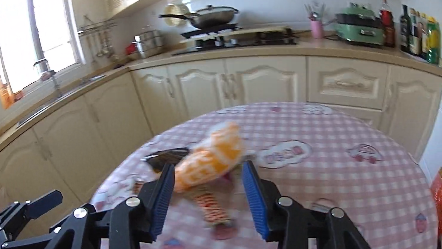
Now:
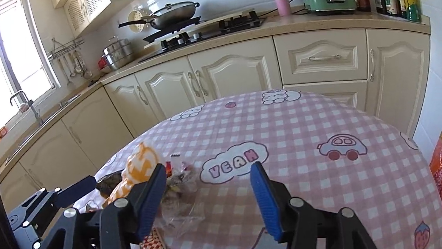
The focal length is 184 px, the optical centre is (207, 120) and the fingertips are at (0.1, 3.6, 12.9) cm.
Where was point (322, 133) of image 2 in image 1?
[350, 142]
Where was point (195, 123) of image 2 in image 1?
[244, 118]
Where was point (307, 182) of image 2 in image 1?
[341, 174]
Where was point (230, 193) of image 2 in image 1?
[283, 176]
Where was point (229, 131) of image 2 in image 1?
[277, 129]
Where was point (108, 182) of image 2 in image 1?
[162, 157]
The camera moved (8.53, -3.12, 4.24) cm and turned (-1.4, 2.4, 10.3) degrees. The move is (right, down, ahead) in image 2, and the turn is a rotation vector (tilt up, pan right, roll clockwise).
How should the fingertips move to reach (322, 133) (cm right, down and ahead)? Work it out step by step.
Same point in image 1: (350, 142)
Lens distortion: too large to triangulate
Depth by eye ≈ 22.0 cm
Right of the camera ≈ 15.9 cm
Down from the camera ≈ 1.8 cm
From the fingertips = (right, down, depth) - fingertips = (15.9, 1.8, 22.0) - (0.1, 3.6, 12.9) = (15.8, -1.8, 9.1) cm
Is that point where the fingertips would close? no
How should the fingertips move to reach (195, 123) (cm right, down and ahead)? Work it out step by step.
Same point in image 1: (244, 118)
Lens distortion: small
Corrected for the turn = (244, 118) rotated by (1.4, -2.4, -10.3) degrees = (235, 108)
Parallax in x = 235 - 195 = 40 px
Pixels from centre = 235 - 207 = 28 px
Depth = (focal length * move right - pixels from centre * move ahead) / parallax = (184 * 8.53 - 28 * 4.24) / 40 = (1569.52 - 118.72) / 40 = 1450.8 / 40 = 36.3 cm
Right of the camera ≈ -2.5 cm
Down from the camera ≈ 0.5 cm
From the fingertips = (right, down, depth) - fingertips = (-2.5, 0.5, 36.3) - (0.1, 3.6, 12.9) = (-2.6, -3.1, 23.4) cm
Is that point where the fingertips would close? no
